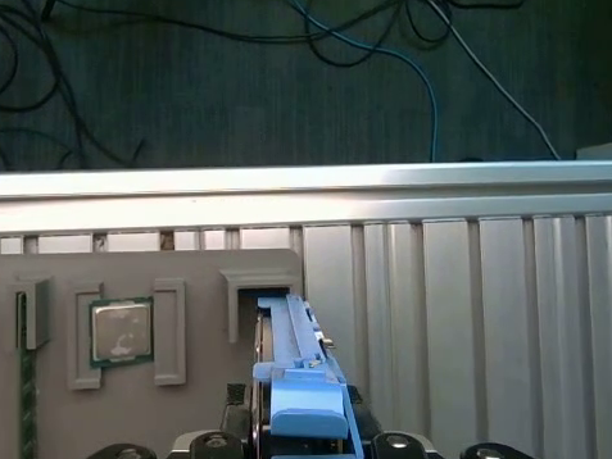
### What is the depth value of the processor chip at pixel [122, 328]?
About 282 millimetres

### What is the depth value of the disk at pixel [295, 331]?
About 190 millimetres

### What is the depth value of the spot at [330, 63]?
About 1209 millimetres

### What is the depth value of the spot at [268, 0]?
About 1175 millimetres

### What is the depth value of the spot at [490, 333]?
About 349 millimetres

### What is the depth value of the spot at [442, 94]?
About 1270 millimetres

